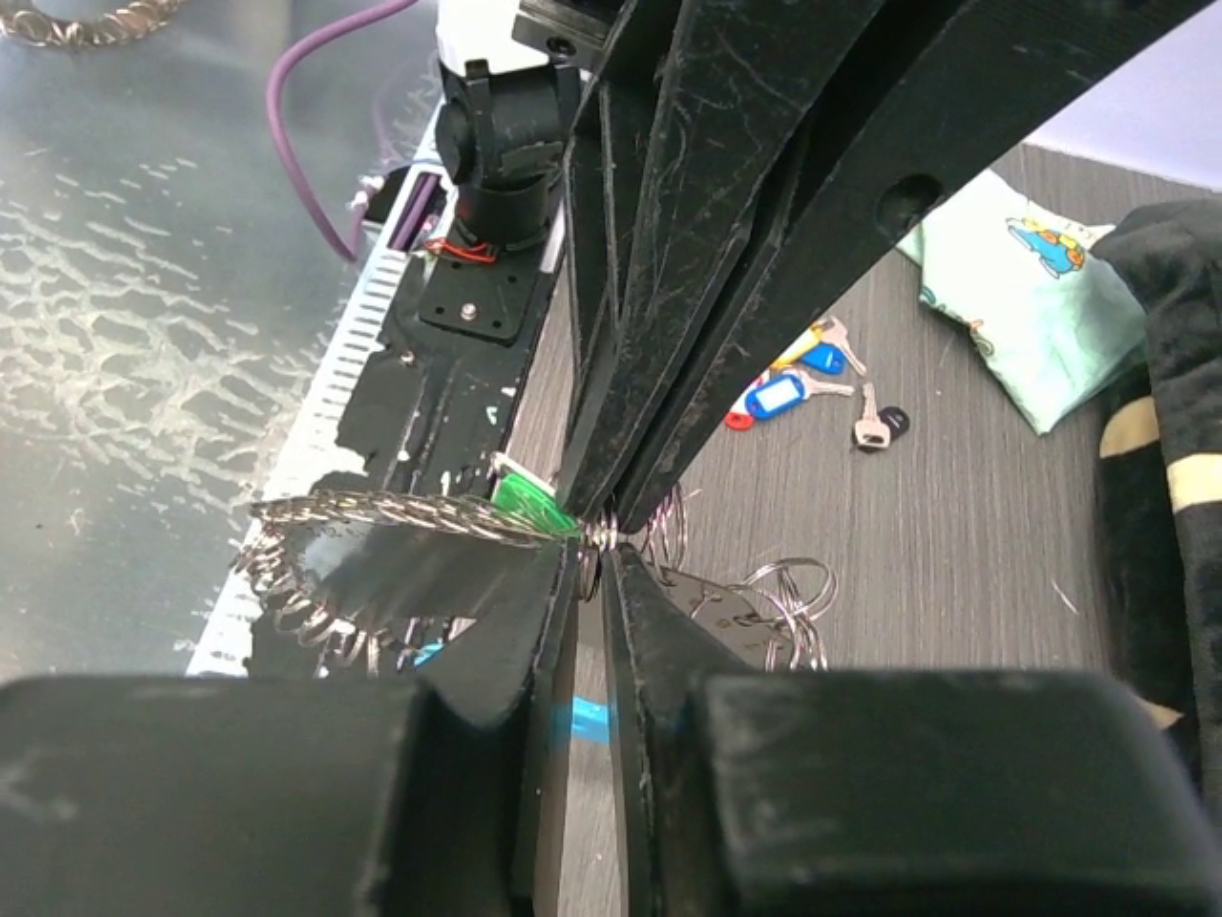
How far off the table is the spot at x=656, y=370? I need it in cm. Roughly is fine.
33cm
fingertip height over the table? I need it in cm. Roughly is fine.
29cm
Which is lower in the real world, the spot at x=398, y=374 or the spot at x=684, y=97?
the spot at x=398, y=374
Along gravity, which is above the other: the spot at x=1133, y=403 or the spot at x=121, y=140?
the spot at x=1133, y=403
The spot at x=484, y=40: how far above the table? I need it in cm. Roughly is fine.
17cm
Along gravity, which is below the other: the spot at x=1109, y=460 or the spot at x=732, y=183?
the spot at x=1109, y=460
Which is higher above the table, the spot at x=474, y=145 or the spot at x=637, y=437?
the spot at x=637, y=437
